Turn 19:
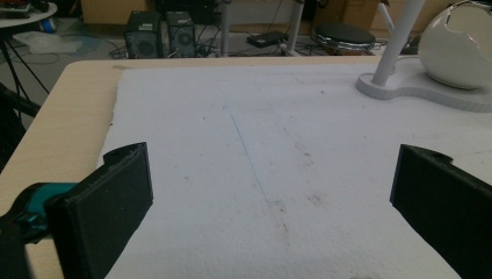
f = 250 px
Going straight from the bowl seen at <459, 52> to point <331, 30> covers 104.2 cm.
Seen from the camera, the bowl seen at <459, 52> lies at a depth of 34.6 cm.
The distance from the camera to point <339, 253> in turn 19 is 18.0 cm.
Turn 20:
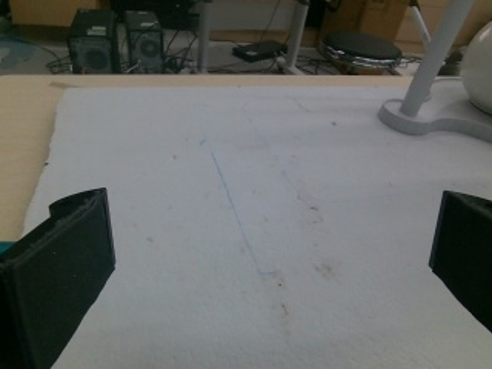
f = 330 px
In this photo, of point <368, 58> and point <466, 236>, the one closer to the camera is point <466, 236>.
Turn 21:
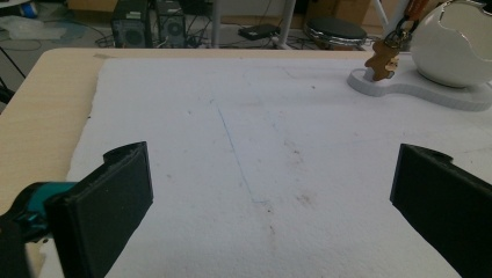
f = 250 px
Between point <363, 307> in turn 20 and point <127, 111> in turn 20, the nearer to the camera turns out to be point <363, 307> in turn 20.
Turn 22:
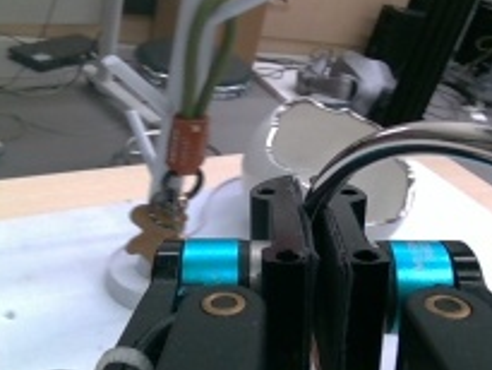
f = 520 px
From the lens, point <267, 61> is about 292.2 cm away.
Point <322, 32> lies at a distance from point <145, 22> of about 111.9 cm.
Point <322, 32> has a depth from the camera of 315.5 cm.
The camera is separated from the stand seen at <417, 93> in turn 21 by 37.1 cm.
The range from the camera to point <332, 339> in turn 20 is 17.8 cm.
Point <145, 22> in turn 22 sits 259.1 cm from the camera.
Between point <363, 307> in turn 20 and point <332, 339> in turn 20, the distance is 2.9 cm.
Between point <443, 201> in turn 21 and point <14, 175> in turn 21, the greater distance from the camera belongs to point <14, 175> in turn 21.
